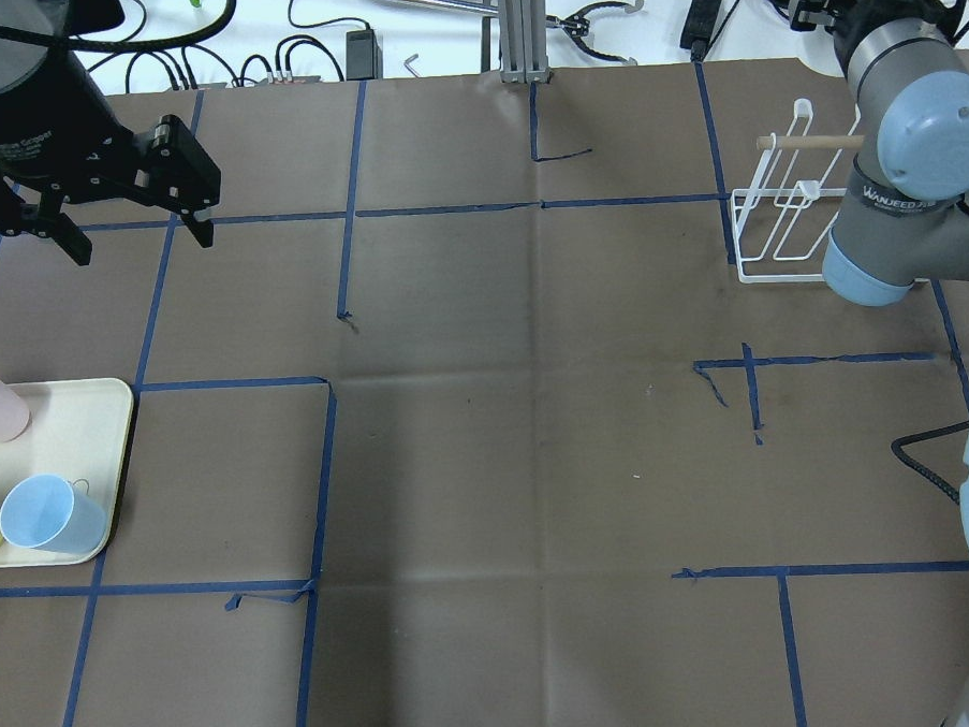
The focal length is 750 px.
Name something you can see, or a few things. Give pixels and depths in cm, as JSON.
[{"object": "black power adapter", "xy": [364, 56], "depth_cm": 120.5}, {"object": "aluminium frame post", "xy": [522, 19], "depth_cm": 97.0}]
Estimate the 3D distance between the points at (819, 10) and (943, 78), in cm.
20.1
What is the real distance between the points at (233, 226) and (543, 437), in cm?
51.0
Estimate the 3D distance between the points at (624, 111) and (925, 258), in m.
0.555
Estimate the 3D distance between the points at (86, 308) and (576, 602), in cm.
71.5
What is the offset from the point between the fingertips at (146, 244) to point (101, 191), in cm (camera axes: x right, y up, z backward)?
1.1, 1.9, 7.9
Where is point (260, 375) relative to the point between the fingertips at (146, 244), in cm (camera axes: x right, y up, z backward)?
-3.6, -9.4, -34.6
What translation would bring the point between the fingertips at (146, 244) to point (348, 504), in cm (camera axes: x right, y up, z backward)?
8.7, -23.7, -27.3
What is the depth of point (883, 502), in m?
0.800
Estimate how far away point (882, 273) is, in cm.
61.1
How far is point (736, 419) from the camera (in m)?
0.846
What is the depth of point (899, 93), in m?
0.527
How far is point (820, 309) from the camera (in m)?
0.900
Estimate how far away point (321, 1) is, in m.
1.286
